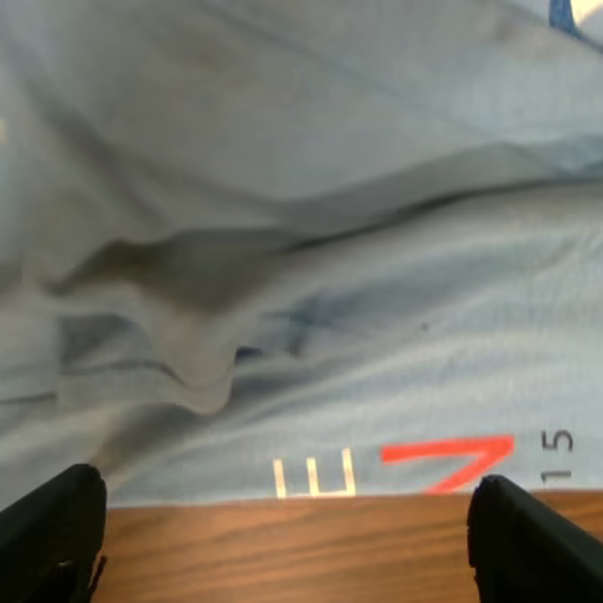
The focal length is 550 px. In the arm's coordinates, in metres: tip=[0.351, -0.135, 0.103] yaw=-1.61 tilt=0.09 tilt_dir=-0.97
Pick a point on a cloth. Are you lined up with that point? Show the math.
Cloth: pixel (320, 248)
Where the gripper would land: (269, 290)
Offset right in the image ≈ 0.017 m
Offset up in the image ≈ 0.014 m
Image right, in the arm's axes = (cos(yaw), sin(yaw)) = (cos(-1.61), sin(-1.61)) = (-0.039, -0.999)
Image up, in the arm's axes = (-sin(yaw), cos(yaw)) = (0.999, -0.039)
Move = offset right × image right + offset up × image up = 0.017 × (-0.039, -0.999) + 0.014 × (0.999, -0.039) = (0.013, -0.018) m
Target = tip + move = (0.351, -0.135) + (0.013, -0.018) = (0.364, -0.153) m
Length of the move = √(0.013² + (-0.018)²) = 0.022 m
Lined up (within 0.02 m)? 0.022 ≥ 0.02, so no
